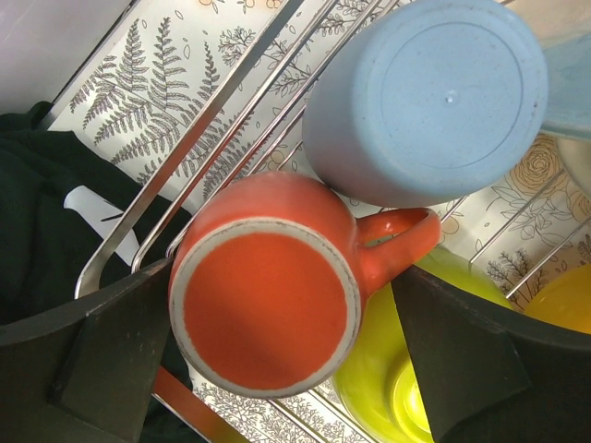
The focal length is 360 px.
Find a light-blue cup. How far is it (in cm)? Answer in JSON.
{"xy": [425, 92], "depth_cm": 9.2}
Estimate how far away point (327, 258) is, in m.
0.10
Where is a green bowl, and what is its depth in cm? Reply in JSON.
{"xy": [397, 369], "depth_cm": 15.7}
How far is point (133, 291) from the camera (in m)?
0.11
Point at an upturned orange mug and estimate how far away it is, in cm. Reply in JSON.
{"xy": [266, 295], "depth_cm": 10.7}
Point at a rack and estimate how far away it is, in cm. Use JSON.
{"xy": [190, 136], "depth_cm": 12.4}
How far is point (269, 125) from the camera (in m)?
0.23
